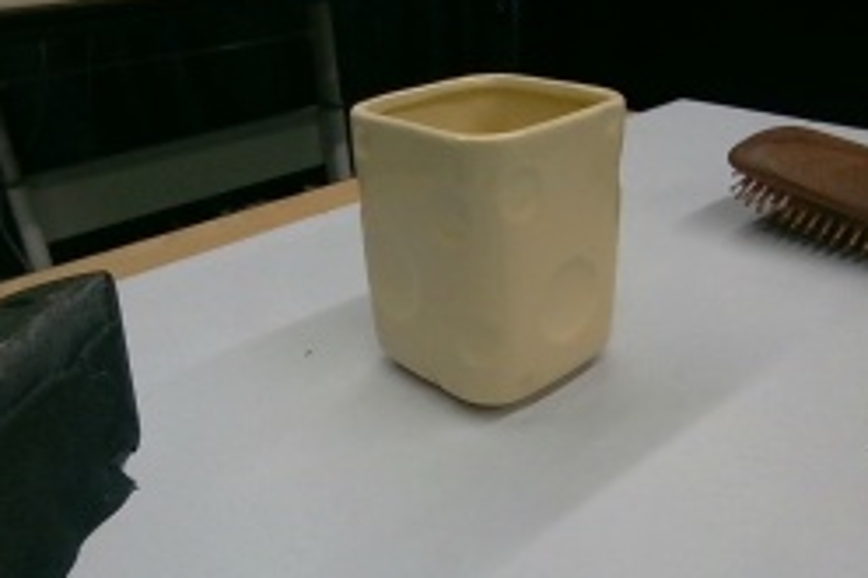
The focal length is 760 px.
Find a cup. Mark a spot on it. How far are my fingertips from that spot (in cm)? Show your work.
Where the fingertips would meet: at (488, 296), depth ≈ 10.8 cm
Cup: at (484, 148), depth ≈ 24.0 cm
Forward = object depth - fingertip depth = 24.0 - 10.8 = 13.2 cm
Right of the fingertips ≈ 0.5 cm
Down from the fingertips ≈ -5.2 cm
Total distance = sqrt(forward^2 + right^2 + down^2) = sqrt(13.2^2 + 0.5^2 + (-5.2)^2) = 14.2 cm
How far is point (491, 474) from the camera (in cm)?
26.7
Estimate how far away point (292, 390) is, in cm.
32.1
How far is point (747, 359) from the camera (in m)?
0.325
